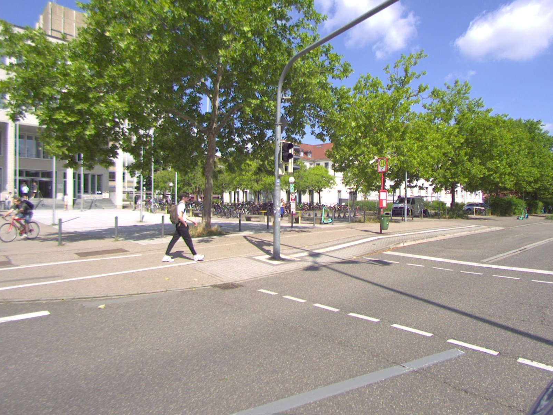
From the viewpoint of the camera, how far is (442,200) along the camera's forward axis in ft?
194

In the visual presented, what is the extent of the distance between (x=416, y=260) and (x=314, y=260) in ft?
9.37

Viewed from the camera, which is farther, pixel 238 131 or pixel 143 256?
pixel 238 131

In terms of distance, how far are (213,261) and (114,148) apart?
8.01 meters

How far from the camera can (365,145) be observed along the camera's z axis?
19857 mm

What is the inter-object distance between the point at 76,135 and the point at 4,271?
20.8 feet

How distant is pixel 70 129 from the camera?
10.3 m

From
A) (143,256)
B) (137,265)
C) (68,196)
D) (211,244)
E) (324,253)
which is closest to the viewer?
(137,265)

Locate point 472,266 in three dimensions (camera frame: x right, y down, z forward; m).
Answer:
(5.02, 1.44, 8.58)

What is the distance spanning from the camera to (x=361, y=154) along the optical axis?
19.8 m

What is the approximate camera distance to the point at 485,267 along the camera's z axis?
826cm

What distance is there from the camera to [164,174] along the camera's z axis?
42.3 meters

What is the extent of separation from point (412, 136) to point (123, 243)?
71.9ft

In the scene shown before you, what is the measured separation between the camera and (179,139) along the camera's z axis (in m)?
15.3

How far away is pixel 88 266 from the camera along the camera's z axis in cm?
805

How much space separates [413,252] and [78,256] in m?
9.58

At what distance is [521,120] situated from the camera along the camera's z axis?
1946 inches

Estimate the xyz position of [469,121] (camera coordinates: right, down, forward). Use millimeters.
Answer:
(16866, -7208, 29119)

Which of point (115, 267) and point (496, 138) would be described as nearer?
point (115, 267)

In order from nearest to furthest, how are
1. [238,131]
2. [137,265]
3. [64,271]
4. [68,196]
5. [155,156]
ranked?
[64,271], [137,265], [155,156], [238,131], [68,196]

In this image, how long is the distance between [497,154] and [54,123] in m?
31.8

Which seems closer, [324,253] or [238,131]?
[324,253]

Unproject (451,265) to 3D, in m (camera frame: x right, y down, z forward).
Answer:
(4.49, 1.42, 8.62)
